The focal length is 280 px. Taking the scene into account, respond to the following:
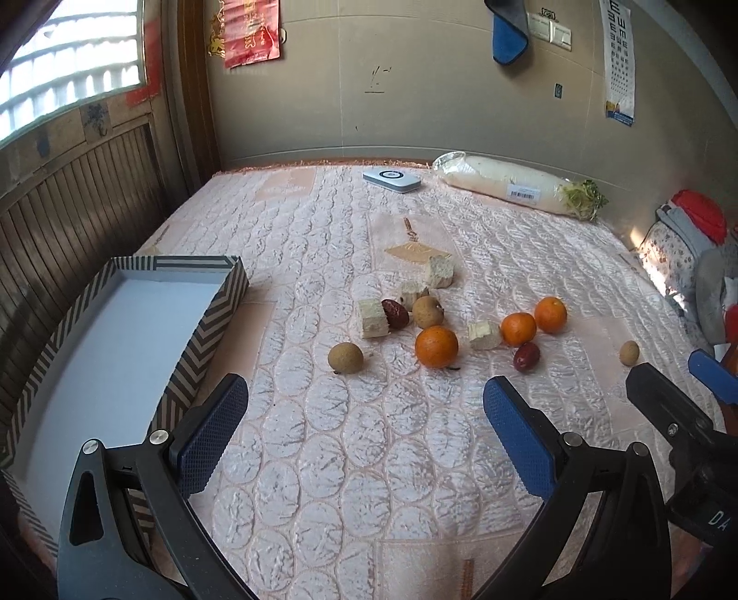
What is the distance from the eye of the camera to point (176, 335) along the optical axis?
224mm

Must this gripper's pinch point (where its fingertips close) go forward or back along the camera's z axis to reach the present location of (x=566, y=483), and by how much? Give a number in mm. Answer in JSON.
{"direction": "back", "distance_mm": 85}

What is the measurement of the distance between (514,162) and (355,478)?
36.01 inches

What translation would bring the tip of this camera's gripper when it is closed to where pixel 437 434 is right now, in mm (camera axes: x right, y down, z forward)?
(48, 53, 39)

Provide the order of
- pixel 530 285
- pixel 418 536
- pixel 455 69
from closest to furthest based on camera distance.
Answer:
pixel 418 536 → pixel 530 285 → pixel 455 69

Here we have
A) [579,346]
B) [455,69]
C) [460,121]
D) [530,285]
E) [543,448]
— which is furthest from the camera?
[460,121]

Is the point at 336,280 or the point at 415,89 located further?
the point at 415,89

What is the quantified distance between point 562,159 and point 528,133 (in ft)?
0.559

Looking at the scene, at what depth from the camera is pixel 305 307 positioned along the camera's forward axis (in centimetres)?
25.4

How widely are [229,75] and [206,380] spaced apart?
794 millimetres

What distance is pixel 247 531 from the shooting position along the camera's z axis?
118 millimetres

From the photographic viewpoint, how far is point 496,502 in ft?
0.428

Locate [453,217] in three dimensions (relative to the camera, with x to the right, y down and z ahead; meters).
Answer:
(0.127, -0.121, 0.383)

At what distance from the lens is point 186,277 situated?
0.271 m

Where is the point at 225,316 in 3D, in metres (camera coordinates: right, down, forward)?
(-0.121, 0.013, 0.228)

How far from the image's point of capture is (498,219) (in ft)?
1.275

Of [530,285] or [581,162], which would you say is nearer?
[530,285]

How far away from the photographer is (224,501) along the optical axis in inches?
5.11

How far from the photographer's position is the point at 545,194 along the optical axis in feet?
1.258

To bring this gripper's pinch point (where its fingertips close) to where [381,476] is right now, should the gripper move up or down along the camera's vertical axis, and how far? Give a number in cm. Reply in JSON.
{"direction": "down", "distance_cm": 7.2}

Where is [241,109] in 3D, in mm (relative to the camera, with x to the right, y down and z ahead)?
(-345, -535, 604)

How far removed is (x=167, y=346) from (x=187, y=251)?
0.551 ft

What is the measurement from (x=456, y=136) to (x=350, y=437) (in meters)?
0.802

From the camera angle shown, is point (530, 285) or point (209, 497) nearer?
point (209, 497)

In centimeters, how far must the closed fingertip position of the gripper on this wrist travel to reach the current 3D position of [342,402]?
6.9

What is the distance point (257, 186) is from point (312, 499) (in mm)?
506

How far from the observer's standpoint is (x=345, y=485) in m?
0.146
